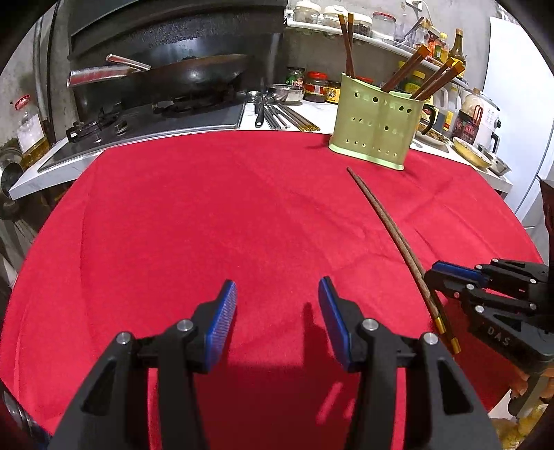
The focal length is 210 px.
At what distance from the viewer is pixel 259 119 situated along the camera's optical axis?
0.438 metres

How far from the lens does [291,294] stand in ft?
0.511

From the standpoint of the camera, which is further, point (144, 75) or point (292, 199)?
point (144, 75)

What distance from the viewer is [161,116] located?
45.3 cm

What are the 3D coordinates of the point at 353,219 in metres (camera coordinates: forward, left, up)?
(0.217, -0.081, 0.015)

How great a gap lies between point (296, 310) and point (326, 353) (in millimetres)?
38

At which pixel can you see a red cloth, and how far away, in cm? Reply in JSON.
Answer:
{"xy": [208, 214], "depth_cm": 20.9}

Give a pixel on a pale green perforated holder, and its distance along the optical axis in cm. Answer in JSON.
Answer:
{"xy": [375, 122], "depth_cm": 27.4}

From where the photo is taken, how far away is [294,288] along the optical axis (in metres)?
0.160

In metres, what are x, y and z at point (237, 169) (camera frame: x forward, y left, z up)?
(0.271, 0.052, 0.085)

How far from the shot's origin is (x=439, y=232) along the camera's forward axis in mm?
215

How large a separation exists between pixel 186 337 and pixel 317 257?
134 millimetres

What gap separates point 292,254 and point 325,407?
0.125 metres

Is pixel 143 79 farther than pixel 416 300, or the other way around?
pixel 143 79

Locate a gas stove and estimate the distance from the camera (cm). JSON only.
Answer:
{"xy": [144, 122], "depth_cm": 43.7}

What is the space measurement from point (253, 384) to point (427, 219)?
0.270 m

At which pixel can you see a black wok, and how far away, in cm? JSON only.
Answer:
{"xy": [194, 75], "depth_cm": 36.2}

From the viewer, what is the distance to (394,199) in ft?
0.829

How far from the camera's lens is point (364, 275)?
0.170 m

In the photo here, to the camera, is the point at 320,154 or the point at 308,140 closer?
the point at 320,154

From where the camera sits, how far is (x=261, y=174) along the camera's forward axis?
0.868 ft
